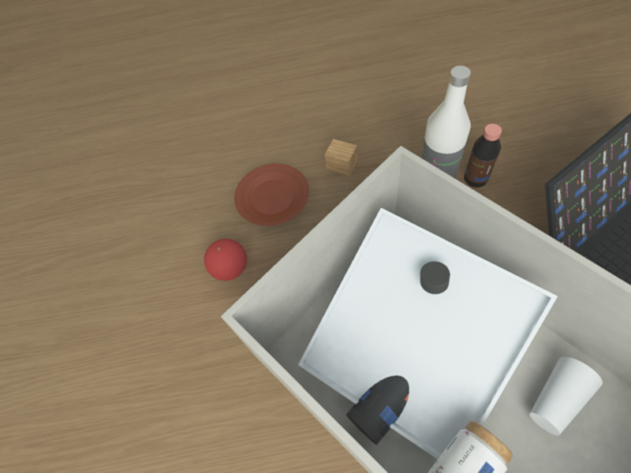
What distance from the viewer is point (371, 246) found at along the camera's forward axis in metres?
0.72

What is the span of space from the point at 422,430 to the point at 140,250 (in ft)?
2.18

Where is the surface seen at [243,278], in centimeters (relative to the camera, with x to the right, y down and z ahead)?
(-14.6, 8.6, 88.3)

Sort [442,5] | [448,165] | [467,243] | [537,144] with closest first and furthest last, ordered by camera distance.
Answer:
[467,243] < [448,165] < [537,144] < [442,5]

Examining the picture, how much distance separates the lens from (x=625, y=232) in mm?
836

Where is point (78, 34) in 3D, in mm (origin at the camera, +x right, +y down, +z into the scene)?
(-738, -630, 1357)

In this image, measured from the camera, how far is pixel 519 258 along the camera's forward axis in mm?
690

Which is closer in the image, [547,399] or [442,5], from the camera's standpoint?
[547,399]

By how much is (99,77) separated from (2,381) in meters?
0.84

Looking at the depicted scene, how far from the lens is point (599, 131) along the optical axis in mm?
974

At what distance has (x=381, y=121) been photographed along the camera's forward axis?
1.05m

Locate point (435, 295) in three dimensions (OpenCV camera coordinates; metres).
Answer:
(0.190, 0.093, 0.687)

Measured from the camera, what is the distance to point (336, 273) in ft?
2.73

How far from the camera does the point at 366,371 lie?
713 mm

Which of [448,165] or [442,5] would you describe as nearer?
[448,165]

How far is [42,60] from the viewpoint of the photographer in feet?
4.30

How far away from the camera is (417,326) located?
692 mm

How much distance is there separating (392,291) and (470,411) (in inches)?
8.40

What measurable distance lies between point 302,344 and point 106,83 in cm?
95.0

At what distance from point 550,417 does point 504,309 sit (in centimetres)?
17.5

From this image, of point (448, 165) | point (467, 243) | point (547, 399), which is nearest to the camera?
point (547, 399)

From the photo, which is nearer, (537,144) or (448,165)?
(448,165)

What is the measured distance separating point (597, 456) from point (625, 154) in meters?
0.52
